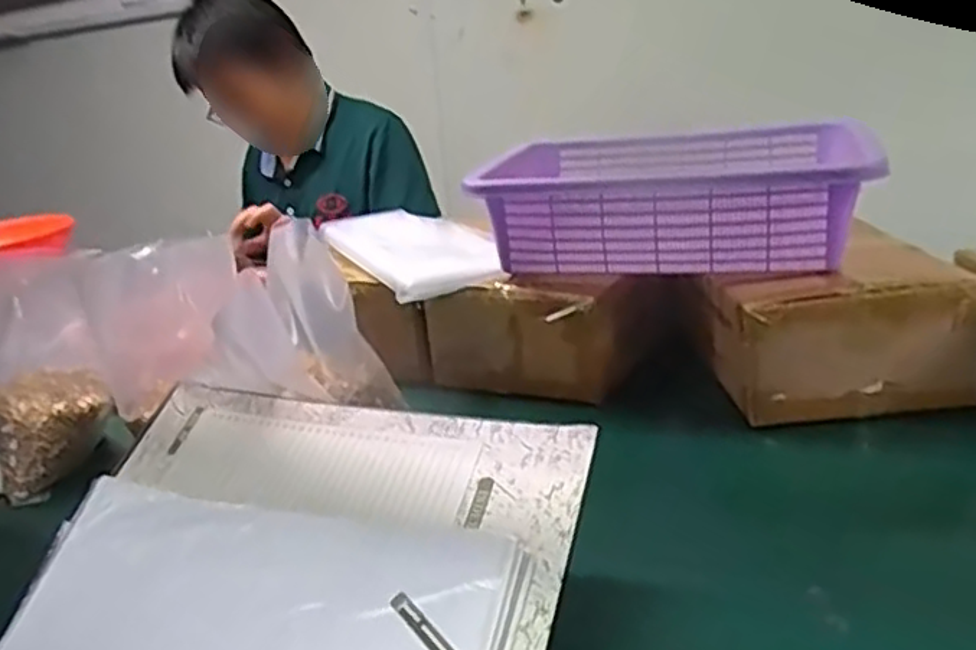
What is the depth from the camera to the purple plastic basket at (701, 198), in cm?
90.3
